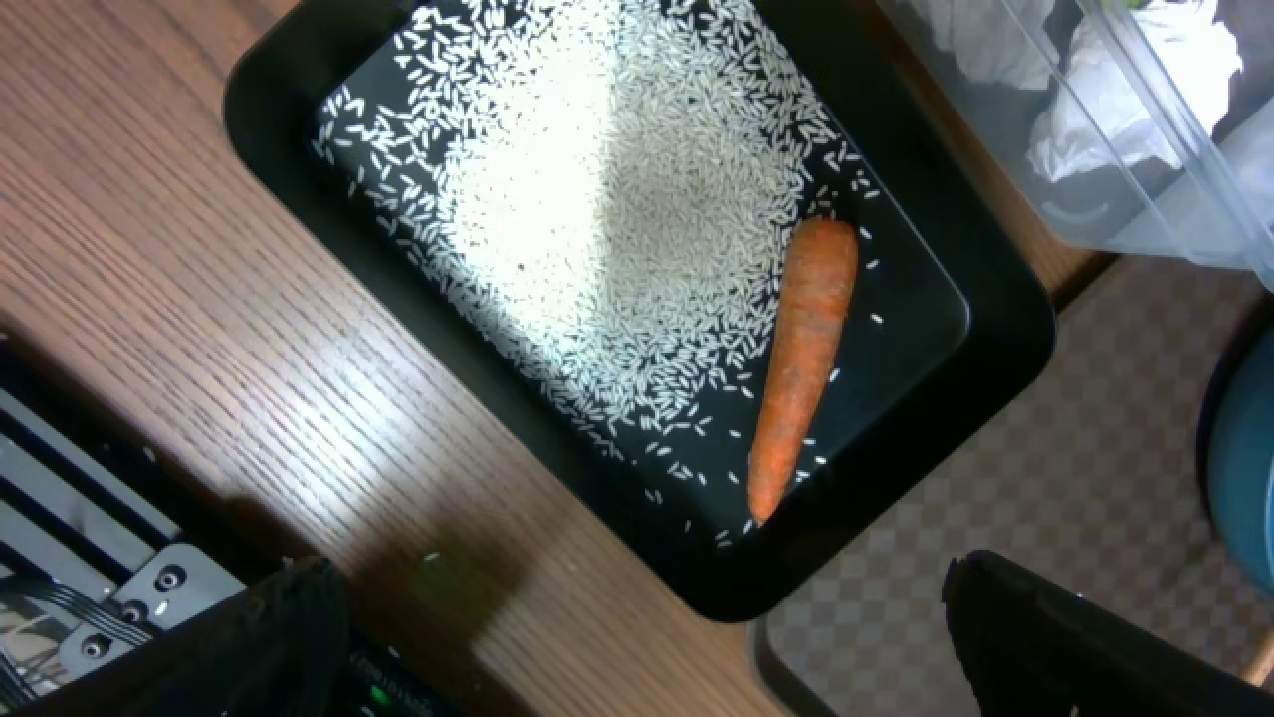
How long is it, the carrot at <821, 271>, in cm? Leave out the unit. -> 12.0
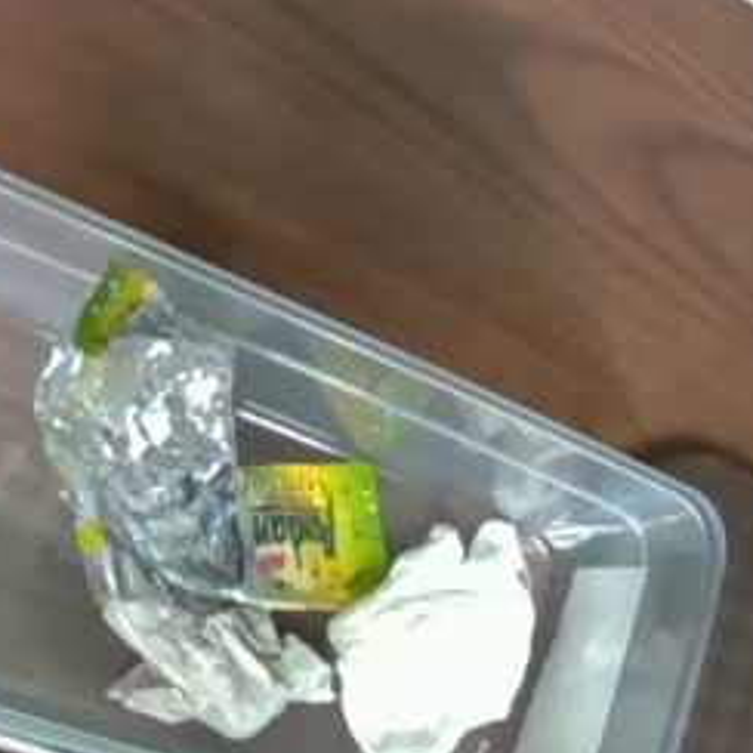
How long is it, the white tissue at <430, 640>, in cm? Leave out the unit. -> 9.0
